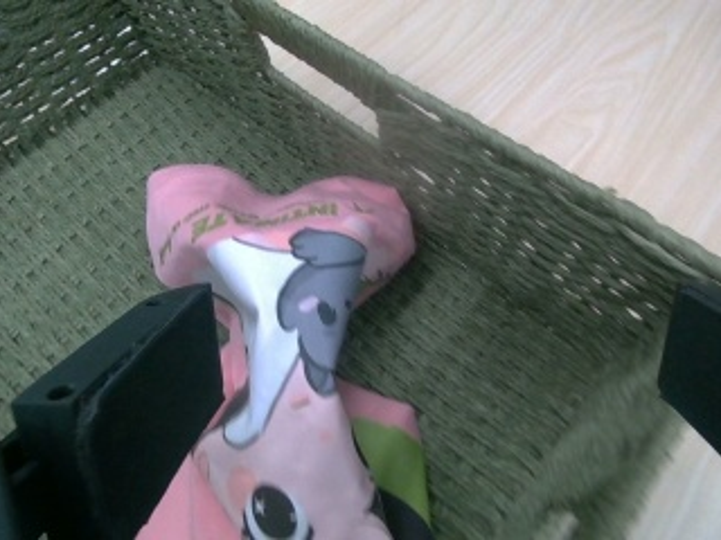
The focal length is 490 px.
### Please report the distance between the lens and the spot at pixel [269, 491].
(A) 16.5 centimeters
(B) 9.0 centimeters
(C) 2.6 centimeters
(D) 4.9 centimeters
A

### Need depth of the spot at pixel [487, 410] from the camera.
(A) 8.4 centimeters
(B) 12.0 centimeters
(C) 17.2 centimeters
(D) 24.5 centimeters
D

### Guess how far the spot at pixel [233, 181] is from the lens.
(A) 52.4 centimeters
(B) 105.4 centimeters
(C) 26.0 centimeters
C

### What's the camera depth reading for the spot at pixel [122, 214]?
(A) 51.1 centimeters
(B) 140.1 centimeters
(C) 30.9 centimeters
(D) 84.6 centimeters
C

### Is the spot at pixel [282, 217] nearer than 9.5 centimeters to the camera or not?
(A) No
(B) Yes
A

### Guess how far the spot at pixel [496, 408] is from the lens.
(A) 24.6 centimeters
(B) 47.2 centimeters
A

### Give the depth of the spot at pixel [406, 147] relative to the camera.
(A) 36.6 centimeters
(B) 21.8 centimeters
B

